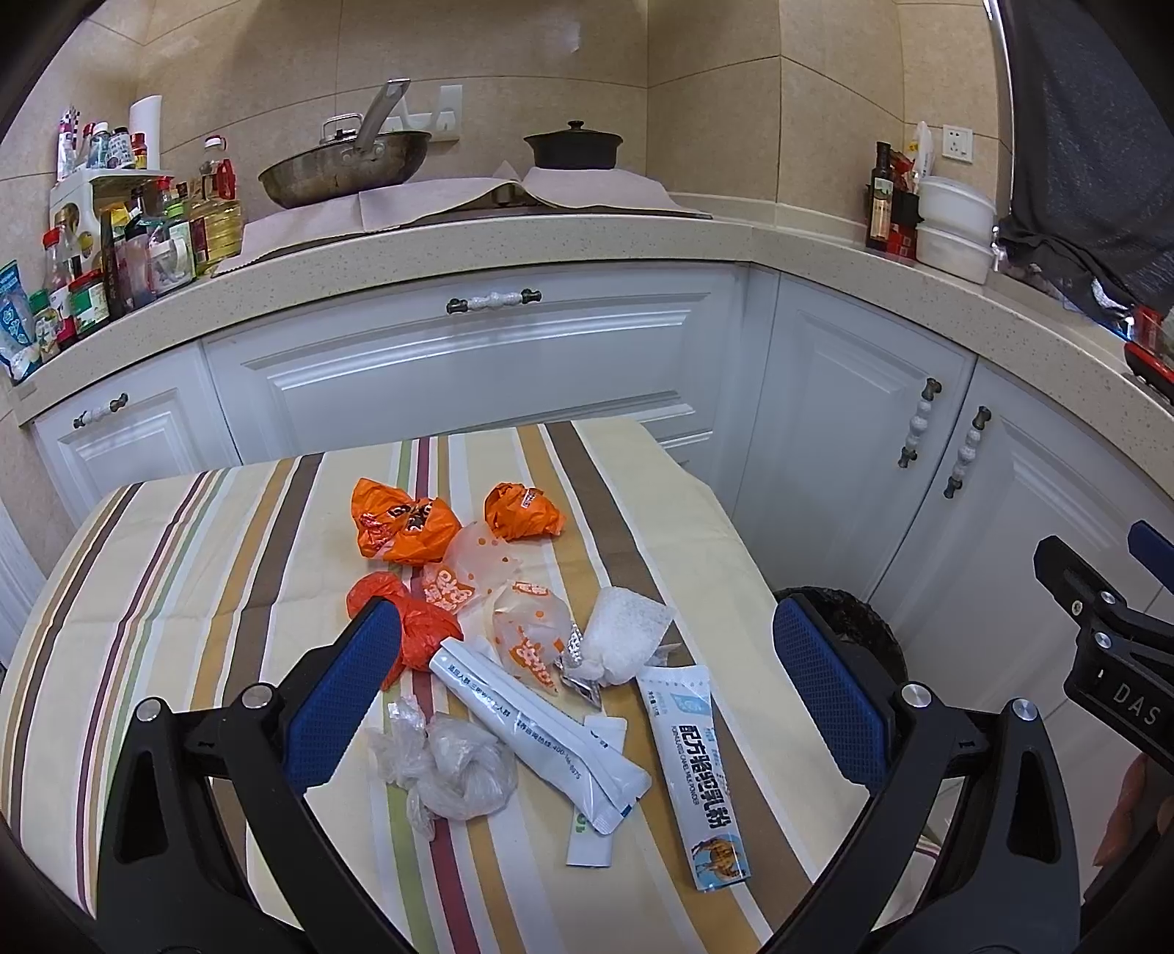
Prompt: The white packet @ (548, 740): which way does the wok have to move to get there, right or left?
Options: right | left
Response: right

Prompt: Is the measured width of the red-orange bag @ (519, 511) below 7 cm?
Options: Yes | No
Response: Yes

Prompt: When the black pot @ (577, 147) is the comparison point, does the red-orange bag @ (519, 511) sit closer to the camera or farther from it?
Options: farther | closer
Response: closer

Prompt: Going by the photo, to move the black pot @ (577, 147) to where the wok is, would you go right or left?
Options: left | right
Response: left

